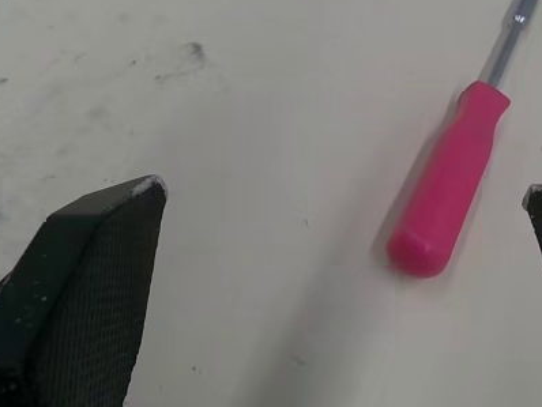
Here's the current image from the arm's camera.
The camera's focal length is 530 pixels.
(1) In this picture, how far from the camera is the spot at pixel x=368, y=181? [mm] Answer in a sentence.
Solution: From the viewpoint of this photo, the spot at pixel x=368, y=181 is 197 millimeters away.
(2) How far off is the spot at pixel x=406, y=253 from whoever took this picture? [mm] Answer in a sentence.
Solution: The photo places the spot at pixel x=406, y=253 at a depth of 173 millimeters.
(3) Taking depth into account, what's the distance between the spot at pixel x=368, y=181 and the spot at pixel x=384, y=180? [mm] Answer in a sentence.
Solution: A string stretched from the spot at pixel x=368, y=181 to the spot at pixel x=384, y=180 would measure 7 millimeters.
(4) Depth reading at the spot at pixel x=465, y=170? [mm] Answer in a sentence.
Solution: Along the camera's viewing axis, the spot at pixel x=465, y=170 is 183 millimeters out.
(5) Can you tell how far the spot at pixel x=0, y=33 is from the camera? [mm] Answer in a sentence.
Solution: From where the picture was taken, the spot at pixel x=0, y=33 is about 192 millimeters away.
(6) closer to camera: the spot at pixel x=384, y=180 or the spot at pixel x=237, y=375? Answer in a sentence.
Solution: Looking at the spot at pixel x=384, y=180 and the spot at pixel x=237, y=375, what sits nearer the lens is the spot at pixel x=237, y=375.
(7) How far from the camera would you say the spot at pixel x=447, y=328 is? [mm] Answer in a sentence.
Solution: Looking through the camera, the spot at pixel x=447, y=328 is about 180 millimeters away.
